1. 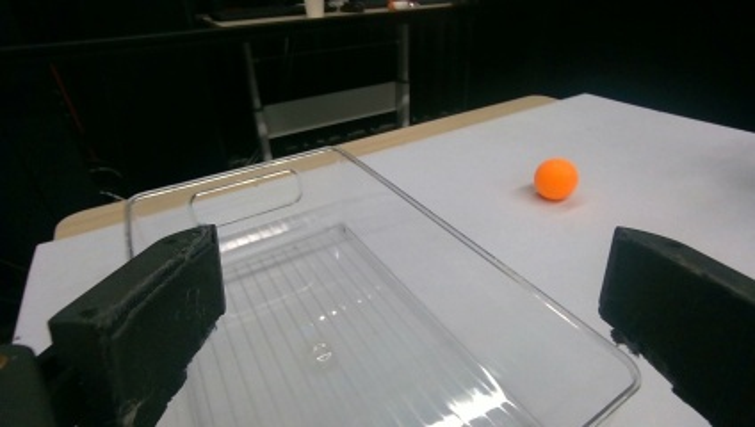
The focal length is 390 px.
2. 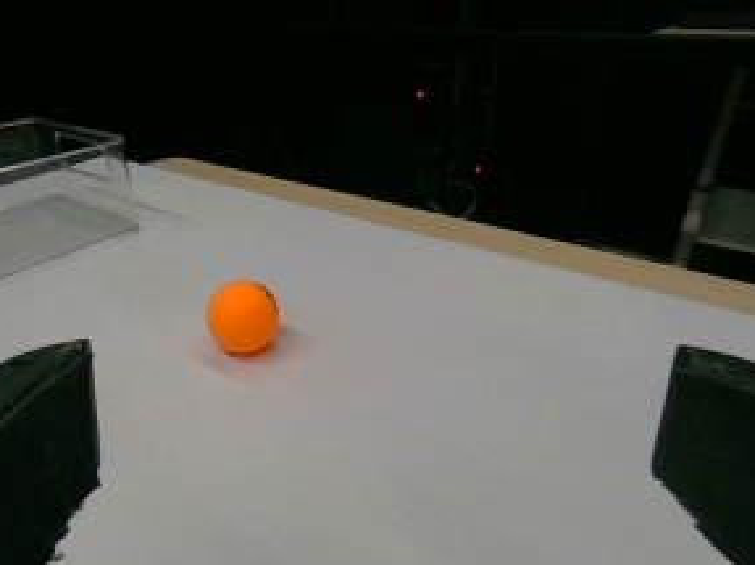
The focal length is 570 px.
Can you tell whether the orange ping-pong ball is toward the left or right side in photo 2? left
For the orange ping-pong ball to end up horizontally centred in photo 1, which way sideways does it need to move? left
